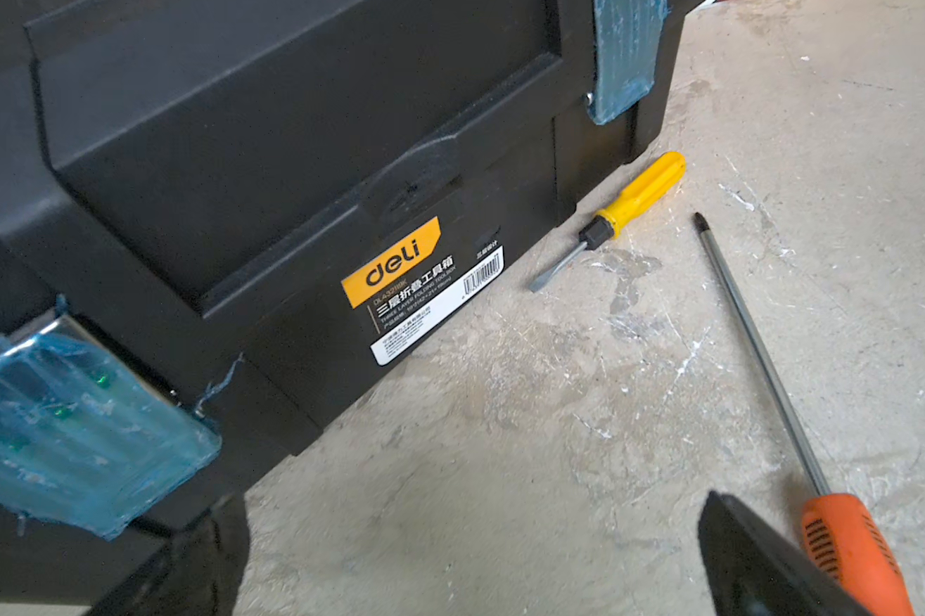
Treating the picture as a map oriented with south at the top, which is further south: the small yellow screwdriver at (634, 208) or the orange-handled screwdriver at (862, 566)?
the small yellow screwdriver
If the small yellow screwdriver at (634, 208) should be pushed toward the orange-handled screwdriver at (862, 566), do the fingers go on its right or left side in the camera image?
left
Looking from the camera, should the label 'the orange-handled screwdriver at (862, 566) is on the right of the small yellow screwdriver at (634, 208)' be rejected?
no
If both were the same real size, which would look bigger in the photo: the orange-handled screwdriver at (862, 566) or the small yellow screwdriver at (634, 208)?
the orange-handled screwdriver
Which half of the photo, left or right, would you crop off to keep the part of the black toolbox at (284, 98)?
right
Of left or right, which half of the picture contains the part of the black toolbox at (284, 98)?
left
